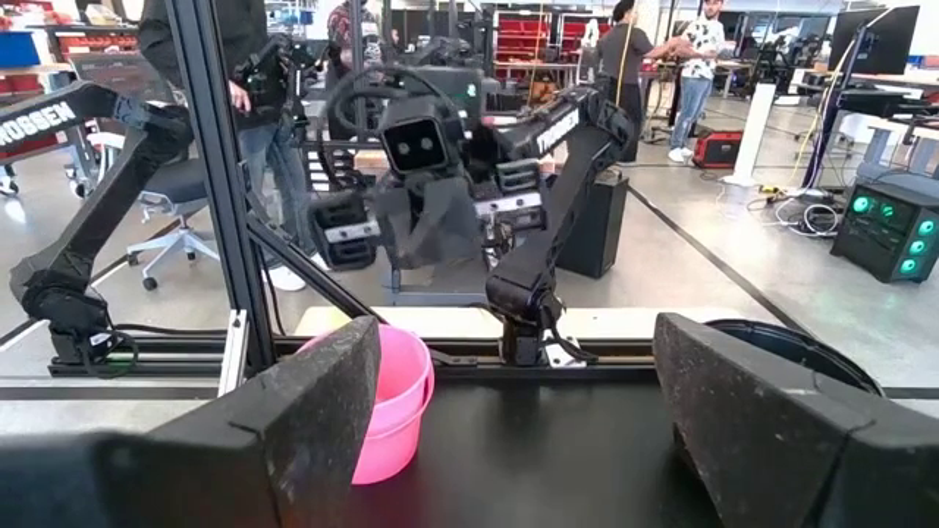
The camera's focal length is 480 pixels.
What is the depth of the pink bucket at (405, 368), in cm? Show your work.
Actual size: about 15.5 cm
Edge pixels: (385, 479), (410, 333)
Size in pixels = sqrt((410 - 385)^2 + (479 - 333)^2) = 148 px
Depth = focal length * actual size / size in pixels = 480 * 15.5 / 148 = 50.3 cm
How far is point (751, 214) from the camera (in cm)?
383.7
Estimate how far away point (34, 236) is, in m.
2.92
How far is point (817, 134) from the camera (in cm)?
355.7
